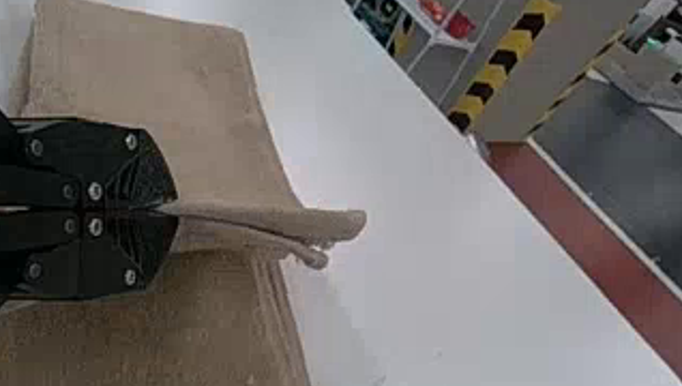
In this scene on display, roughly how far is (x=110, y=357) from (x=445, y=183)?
0.374 m

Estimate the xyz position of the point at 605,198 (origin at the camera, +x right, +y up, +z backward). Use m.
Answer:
(1.699, -0.037, -3.002)

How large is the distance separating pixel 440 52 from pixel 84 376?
250.5 centimetres

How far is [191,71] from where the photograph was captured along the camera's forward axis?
41.1 centimetres

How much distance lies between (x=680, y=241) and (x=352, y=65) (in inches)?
131.17

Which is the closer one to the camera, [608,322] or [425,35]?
[608,322]

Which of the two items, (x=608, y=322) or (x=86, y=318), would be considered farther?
(x=608, y=322)

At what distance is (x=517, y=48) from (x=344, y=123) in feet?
6.643

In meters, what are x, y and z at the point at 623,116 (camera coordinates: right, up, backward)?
(2.900, 0.780, -4.833)

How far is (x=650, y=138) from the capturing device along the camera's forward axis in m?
4.703

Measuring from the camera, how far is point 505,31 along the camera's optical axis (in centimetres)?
225.2

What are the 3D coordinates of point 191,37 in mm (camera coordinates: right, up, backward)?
(-141, 147, -440)

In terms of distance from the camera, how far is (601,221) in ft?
8.983

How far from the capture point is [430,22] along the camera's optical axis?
221.0cm

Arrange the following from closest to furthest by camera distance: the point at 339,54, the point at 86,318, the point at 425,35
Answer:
the point at 86,318 → the point at 339,54 → the point at 425,35

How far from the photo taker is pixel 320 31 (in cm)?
65.5

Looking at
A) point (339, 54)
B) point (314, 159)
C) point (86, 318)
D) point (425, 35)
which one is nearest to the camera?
point (86, 318)

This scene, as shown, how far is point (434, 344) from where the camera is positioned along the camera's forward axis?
340 mm

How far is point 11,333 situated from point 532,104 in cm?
288.3

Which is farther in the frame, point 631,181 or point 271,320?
point 631,181

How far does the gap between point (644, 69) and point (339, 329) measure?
7.102 meters

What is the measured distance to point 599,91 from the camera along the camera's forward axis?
518.3cm

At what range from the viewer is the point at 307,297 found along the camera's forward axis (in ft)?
1.046
